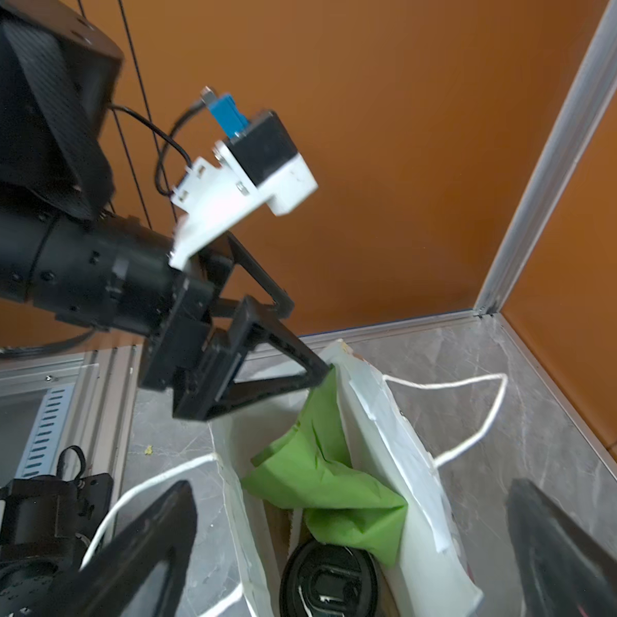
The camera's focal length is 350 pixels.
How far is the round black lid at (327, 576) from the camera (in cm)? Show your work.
Physical span ≈ 8.4 cm
Edge pixels: (283, 576), (378, 576)
Apparent span = 378 − 283 = 95 px
Distance from the camera = focal length × physical span / apparent span = 350 × 8.4 / 95 = 30.9 cm
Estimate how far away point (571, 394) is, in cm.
66.1
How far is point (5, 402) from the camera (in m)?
0.528
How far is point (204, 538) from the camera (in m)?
0.431
